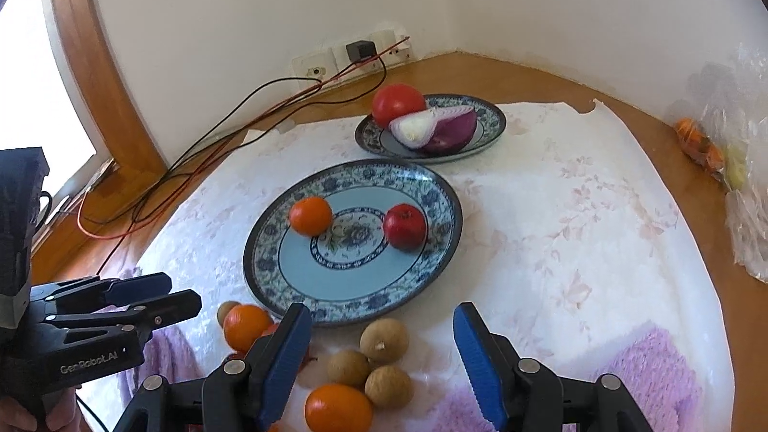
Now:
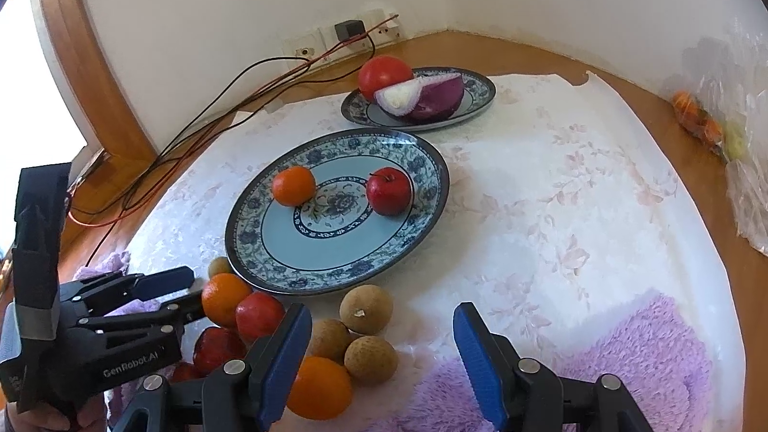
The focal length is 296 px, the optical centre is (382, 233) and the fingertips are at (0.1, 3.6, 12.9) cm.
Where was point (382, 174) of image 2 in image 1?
[399, 211]
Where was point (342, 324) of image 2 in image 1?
[362, 355]
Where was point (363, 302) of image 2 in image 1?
[382, 335]
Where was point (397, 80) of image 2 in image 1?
[411, 109]
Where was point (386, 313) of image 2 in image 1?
[403, 345]
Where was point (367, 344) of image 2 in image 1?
[386, 373]
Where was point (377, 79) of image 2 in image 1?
[391, 108]
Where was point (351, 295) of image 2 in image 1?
[371, 329]
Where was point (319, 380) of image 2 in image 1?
[340, 405]
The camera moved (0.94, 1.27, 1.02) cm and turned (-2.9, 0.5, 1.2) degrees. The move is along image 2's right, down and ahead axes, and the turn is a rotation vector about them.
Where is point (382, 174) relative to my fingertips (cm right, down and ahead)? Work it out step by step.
Match in image 1: (399, 211)
Lens distortion: small
Without the rotation = (399, 211) rotated by (2.9, -0.5, -1.2) degrees = (396, 196)
Shift in y = 196 - 174 = 22 px
Pixels from centre = 196 - 233 = -37 px
Depth = (focal length * move down - pixels from centre * move ahead) / shift = (296 * 1.27 - (-37) * 1.02) / 22 = (375.92 - (-37.74)) / 22 = 413.66 / 22 = 18.8 cm
Right of the camera = (x - centre x) * depth / focal length = (382 - 382) * 18.8 / 296 = 0.0 cm
Down from the camera = (y - centre y) * depth / focal length = (174 - 233) * 18.8 / 296 = -3.7 cm
From the fingertips = (right, down, depth) - fingertips = (0.0, -3.7, 18.8) - (0.1, 3.6, 12.9) = (-0.1, -7.3, 5.9) cm
Between the fingers? no
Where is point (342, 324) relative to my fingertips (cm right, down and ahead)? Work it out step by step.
Match in image 1: (362, 355)
Lens distortion: small
Without the rotation = (362, 355) rotated by (2.9, -0.5, -1.2) degrees = (362, 338)
Shift in x = 362 - 342 = 20 px
Pixels from centre = 362 - 382 = -20 px
Depth = (focal length * move right - pixels from centre * move ahead) / shift = (296 * 0.94 - (-20) * 1.02) / 20 = (278.24 - (-20.4)) / 20 = 298.64 / 20 = 14.9 cm
Right of the camera ~ -2.1 cm
Down from the camera ~ 4.8 cm
From the fingertips = (right, down, depth) - fingertips = (-2.1, 4.8, 14.9) - (0.1, 3.6, 12.9) = (-2.2, 1.2, 2.0) cm
Between the fingers? no
